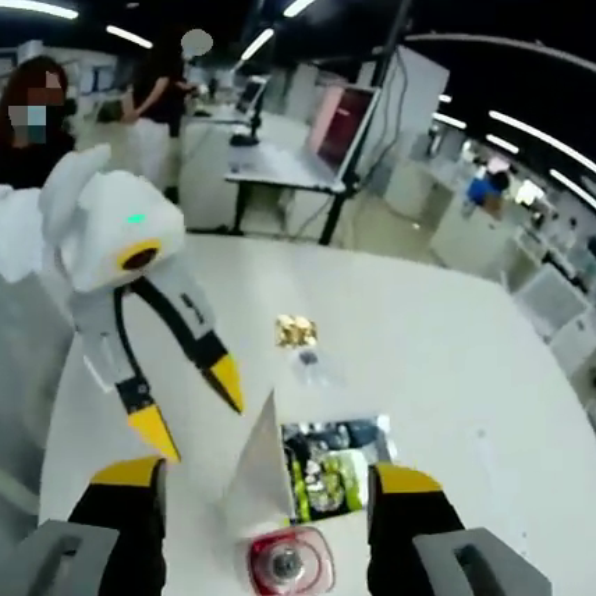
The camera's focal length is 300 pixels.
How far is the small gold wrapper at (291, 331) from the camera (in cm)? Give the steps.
Actual span: about 6.3 cm
Opposite edges: (276, 331), (316, 331)
Span in pixels = 316 - 276 = 40 px
Distance = focal length * actual span / span in pixels = 300 * 6.3 / 40 = 47.2 cm
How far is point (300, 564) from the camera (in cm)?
9.9
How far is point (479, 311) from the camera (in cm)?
63.8
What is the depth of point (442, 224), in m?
2.428
